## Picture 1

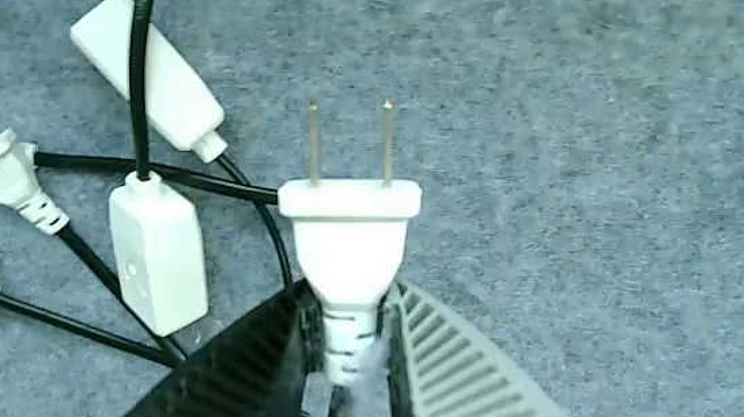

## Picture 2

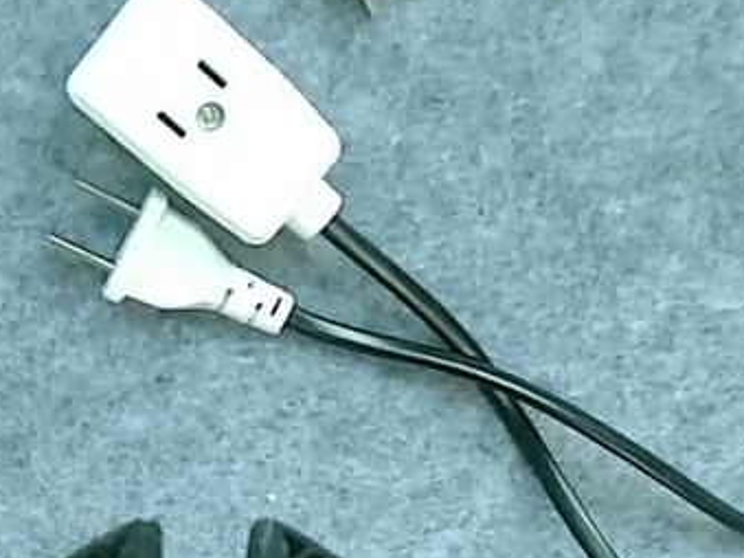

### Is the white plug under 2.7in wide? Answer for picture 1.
yes

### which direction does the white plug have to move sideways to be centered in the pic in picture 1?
right

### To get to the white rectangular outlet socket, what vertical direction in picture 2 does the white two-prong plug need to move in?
up

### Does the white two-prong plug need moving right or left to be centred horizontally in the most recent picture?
right

